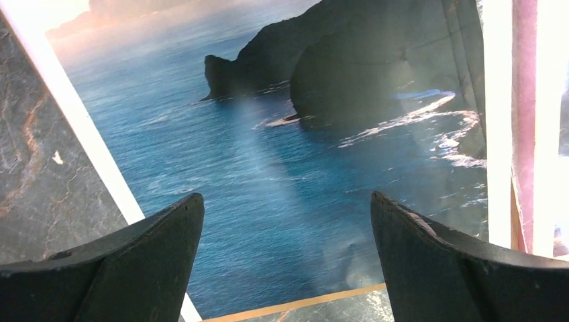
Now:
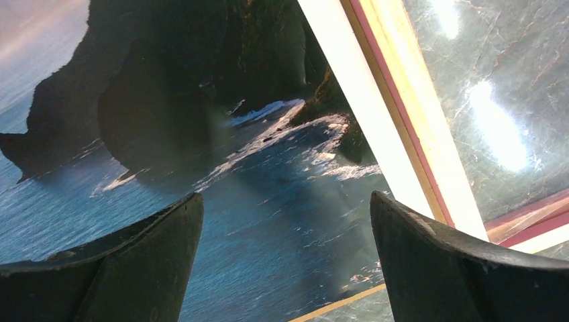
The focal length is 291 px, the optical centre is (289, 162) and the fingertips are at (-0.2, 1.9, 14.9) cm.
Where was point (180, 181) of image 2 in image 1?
[332, 134]
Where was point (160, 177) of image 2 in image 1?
[319, 126]
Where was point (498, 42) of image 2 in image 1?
out of view
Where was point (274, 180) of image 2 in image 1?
[405, 152]
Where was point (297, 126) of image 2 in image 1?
[442, 112]
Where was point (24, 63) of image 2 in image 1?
[267, 6]
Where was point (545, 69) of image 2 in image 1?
out of view
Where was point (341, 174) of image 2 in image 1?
[456, 160]
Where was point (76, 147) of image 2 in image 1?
[265, 83]
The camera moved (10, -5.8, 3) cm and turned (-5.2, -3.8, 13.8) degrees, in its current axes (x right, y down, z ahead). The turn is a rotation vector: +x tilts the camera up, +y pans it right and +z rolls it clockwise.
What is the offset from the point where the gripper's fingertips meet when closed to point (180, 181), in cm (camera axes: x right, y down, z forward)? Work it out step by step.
Same point in image 1: (332, 134)
Lens distortion: small
Without the rotation = (332, 134) rotated by (5.2, 3.8, -13.8) degrees = (341, 95)
Shift in x = 341 − 180 = 161 px
Pixels from centre = 341 − 289 = 52 px
Depth = (focal length × move right − pixels from centre × move ahead) ÷ shift = (291 × 10 − 52 × 3) ÷ 161 = (2910 − 156) ÷ 161 = 2754 ÷ 161 = 17.1 cm
Right of the camera = (x − centre x) × depth ÷ focal length = (180 − 289) × 17.1 ÷ 291 = -6.4 cm
Down from the camera = (y − centre y) × depth ÷ focal length = (181 − 162) × 17.1 ÷ 291 = 1.1 cm
From the fingertips = (right, down, depth) − fingertips = (-6.4, 1.1, 17.1) − (-0.2, 1.9, 14.9) = (-6.2, -0.8, 2.2) cm
Between the fingers? no
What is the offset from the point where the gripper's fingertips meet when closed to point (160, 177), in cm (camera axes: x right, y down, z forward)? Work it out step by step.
Same point in image 1: (319, 126)
Lens distortion: small
Without the rotation = (319, 126) rotated by (5.2, 3.8, -13.8) degrees = (326, 90)
Shift in x = 326 − 160 = 166 px
Pixels from centre = 326 − 289 = 37 px
Depth = (focal length × move right − pixels from centre × move ahead) ÷ shift = (291 × 10 − 37 × 3) ÷ 166 = (2910 − 111) ÷ 166 = 2799 ÷ 166 = 16.9 cm
Right of the camera = (x − centre x) × depth ÷ focal length = (160 − 289) × 16.9 ÷ 291 = -7.5 cm
Down from the camera = (y − centre y) × depth ÷ focal length = (177 − 162) × 16.9 ÷ 291 = 0.9 cm
From the fingertips = (right, down, depth) − fingertips = (-7.5, 0.9, 16.9) − (-0.2, 1.9, 14.9) = (-7.3, -1.0, 2.0) cm
Between the fingers? no
